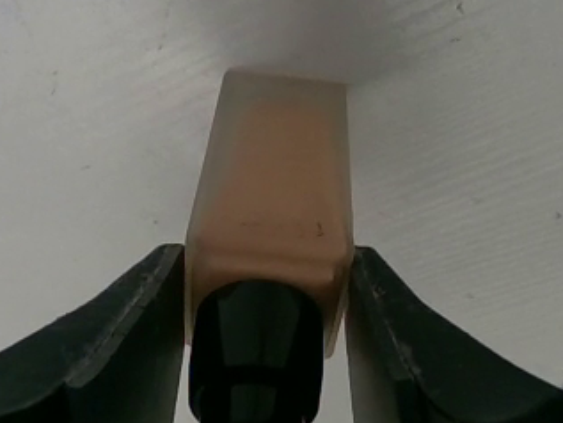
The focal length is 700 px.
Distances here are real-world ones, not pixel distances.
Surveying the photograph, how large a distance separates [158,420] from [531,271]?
0.456 ft

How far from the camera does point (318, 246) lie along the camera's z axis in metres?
0.129

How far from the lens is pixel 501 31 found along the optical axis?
0.540 ft

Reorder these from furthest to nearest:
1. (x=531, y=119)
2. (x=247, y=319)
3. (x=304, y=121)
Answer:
(x=531, y=119) > (x=304, y=121) > (x=247, y=319)

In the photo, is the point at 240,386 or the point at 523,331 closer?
the point at 240,386

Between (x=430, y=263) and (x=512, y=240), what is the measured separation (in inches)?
0.99

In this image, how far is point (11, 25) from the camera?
0.550 feet

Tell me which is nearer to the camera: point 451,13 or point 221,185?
point 221,185

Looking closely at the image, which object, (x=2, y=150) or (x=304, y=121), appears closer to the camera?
(x=304, y=121)

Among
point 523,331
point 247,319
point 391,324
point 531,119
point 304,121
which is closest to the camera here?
point 391,324

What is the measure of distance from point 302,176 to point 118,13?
0.063 m

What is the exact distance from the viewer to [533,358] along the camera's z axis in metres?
0.240

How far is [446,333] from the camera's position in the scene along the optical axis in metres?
0.095

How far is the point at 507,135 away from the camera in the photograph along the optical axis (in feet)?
0.601

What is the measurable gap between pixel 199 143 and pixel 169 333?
2.97 inches

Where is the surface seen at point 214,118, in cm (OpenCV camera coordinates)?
(-1.6, -2.2, 16.6)

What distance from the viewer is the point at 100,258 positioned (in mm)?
216

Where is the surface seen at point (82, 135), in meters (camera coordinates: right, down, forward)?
(-0.054, -0.020, 0.187)

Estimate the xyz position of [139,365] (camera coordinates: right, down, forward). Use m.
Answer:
(-0.020, 0.022, 0.101)

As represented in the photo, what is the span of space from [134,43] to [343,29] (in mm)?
52

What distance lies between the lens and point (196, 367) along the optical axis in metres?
0.122

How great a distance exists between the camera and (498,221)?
7.95 inches
